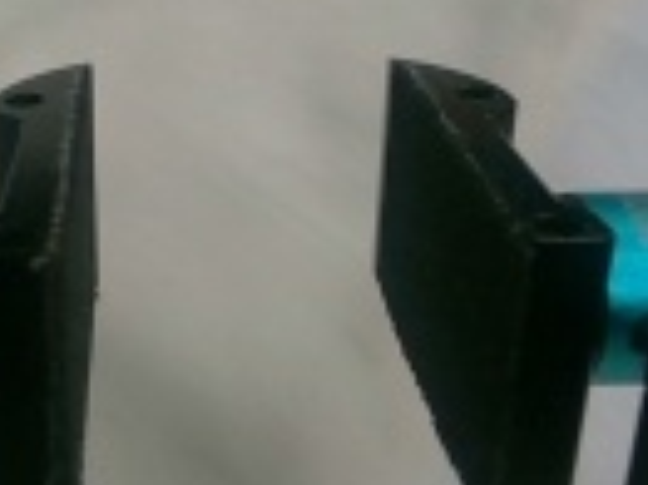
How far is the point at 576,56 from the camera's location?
0.730 ft

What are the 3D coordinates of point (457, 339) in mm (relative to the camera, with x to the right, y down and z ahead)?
(11, 8, 95)

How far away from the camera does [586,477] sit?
0.173 m

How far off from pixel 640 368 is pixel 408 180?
0.029 metres

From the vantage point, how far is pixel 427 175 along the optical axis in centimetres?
10.1

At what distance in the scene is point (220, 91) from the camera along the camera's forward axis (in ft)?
0.658

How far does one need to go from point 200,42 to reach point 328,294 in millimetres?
59

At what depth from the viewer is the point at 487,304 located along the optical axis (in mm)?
88

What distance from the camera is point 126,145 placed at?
0.189 m

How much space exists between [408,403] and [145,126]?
0.066m

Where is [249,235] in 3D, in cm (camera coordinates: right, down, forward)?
(-1.3, -0.1, 18.5)

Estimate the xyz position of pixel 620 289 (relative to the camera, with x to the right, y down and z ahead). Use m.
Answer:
(0.021, 0.003, 0.084)

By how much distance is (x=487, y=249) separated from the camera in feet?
0.287

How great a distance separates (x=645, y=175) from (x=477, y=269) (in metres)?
0.128

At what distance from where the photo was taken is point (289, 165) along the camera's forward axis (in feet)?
0.638

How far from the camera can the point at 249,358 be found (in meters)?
0.172
